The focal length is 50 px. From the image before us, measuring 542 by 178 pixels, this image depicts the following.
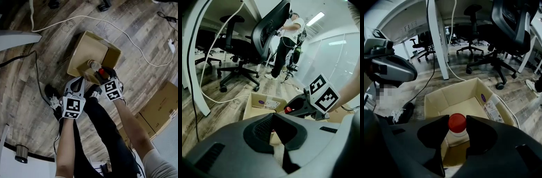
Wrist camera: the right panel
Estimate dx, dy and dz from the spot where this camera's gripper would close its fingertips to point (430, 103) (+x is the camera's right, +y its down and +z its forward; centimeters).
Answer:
(-11.8, 2.0, 15.0)

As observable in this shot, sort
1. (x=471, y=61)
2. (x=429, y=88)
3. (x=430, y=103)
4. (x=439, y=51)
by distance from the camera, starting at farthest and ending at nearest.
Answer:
(x=471, y=61), (x=429, y=88), (x=439, y=51), (x=430, y=103)

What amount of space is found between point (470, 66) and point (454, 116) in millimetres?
541

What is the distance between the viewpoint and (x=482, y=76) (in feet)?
1.634

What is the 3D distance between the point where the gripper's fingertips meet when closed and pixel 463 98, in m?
0.230

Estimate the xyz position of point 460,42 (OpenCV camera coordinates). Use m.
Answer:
(0.387, -2.838, 2.601)

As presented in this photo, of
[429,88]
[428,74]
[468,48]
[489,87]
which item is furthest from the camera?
[468,48]

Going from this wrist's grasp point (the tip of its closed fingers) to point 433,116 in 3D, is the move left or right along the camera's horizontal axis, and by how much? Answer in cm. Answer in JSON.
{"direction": "left", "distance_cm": 10.4}

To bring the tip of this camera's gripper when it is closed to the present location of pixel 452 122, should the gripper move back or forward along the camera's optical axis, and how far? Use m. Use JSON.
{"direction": "back", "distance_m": 0.025}

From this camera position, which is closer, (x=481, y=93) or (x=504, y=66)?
(x=481, y=93)

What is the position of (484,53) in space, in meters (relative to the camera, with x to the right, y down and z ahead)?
(0.798, -0.946, 1.089)

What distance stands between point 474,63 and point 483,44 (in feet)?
11.220

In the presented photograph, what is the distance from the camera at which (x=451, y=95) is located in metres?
0.284

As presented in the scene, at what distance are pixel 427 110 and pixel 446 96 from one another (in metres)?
0.116

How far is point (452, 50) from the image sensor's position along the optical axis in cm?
141.6

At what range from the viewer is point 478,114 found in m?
0.273

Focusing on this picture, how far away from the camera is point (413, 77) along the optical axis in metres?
0.098

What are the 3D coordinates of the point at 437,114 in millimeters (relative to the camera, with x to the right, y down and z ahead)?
(-93, 151, 297)

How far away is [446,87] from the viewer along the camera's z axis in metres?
0.248

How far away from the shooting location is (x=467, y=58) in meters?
0.873

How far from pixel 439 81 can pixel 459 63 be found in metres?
0.447

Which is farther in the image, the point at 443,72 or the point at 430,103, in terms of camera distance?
the point at 443,72

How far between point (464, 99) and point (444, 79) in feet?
1.015

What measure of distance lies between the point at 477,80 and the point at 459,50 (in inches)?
46.00

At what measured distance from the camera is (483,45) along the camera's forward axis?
2145 mm

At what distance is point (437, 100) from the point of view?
0.886 ft

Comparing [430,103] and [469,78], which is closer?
[430,103]
